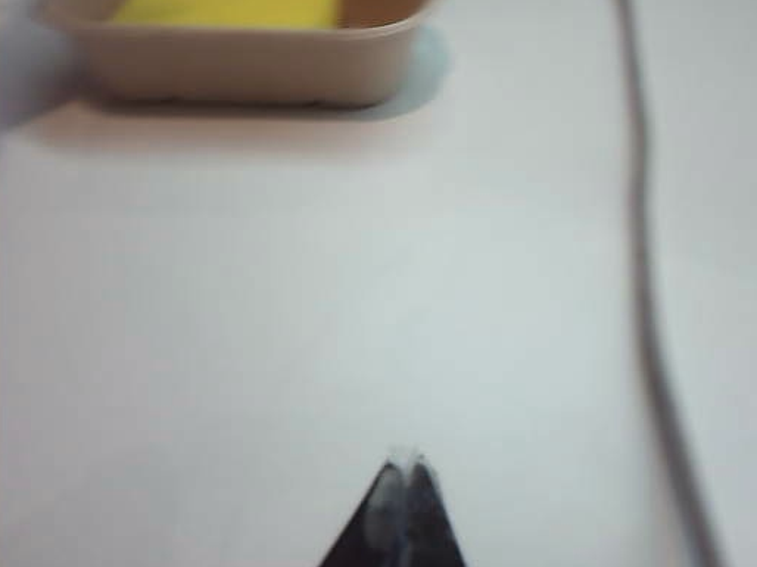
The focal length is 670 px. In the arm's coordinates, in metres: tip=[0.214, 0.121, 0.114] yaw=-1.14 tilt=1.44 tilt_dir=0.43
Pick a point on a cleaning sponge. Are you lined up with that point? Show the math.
Cleaning sponge: at (229, 2)
Where the gripper would land if lowered vertically: below the picture
Error right in the picture: about -0.121 m
Error up in the picture: about 0.290 m
Picture right, in the arm's axes = (cos(yaw), sin(yaw)) = (cos(-1.14), sin(-1.14)) = (0.418, -0.909)
Picture up, in the arm's axes = (-sin(yaw), cos(yaw)) = (0.909, 0.418)
Move = error right * picture right + error up * picture up = -0.121 * (0.418, -0.909) + 0.290 * (0.909, 0.418) = (0.213, 0.231) m
Target = tip + move = (0.214, 0.121) + (0.213, 0.231) = (0.427, 0.352) m
Length of the move = sqrt(0.213^2 + 0.231^2) = 0.314 m
Lined up (within 0.02 m)? 0.314 >= 0.02, so no
